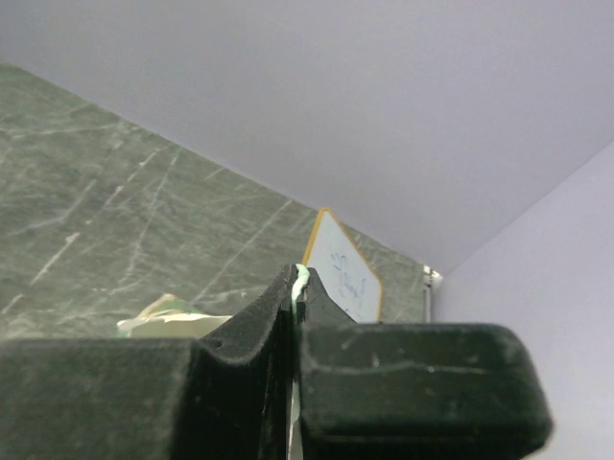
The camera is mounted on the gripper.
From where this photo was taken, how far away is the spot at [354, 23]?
53.8 cm
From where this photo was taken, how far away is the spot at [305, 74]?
60.6 cm
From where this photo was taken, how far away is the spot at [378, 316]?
65.7 cm
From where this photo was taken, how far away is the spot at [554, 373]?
47.7 cm
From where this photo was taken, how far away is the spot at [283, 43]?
57.9 cm
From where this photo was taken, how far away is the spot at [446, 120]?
60.4 cm
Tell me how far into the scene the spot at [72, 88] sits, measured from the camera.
71.9 cm
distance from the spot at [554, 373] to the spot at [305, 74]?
55.5 cm
